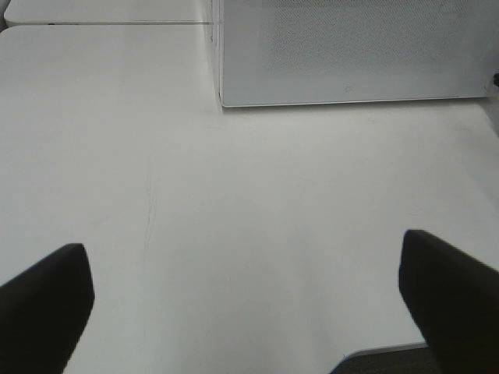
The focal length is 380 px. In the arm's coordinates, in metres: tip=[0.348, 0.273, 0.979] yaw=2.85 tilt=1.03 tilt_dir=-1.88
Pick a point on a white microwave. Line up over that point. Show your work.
White microwave: at (351, 47)
Spot straight below the gripper: below the image
Error right in the image ≈ 0.133 m
Error up in the image ≈ 0.356 m
Image right, in the arm's axes = (cos(yaw), sin(yaw)) = (cos(2.85), sin(2.85)) = (-0.958, 0.287)
Image up, in the arm's axes = (-sin(yaw), cos(yaw)) = (-0.287, -0.958)
Move = error right * image right + error up * image up = 0.133 * (-0.958, 0.287) + 0.356 * (-0.287, -0.958) = (-0.230, -0.303) m
Goal = tip + move = (0.348, 0.273) + (-0.230, -0.303) = (0.118, -0.030) m
Length of the move = sqrt((-0.230)^2 + (-0.303)^2) = 0.380 m
Lined up before moving (within 0.02 m)? 0.380 >= 0.02, so no
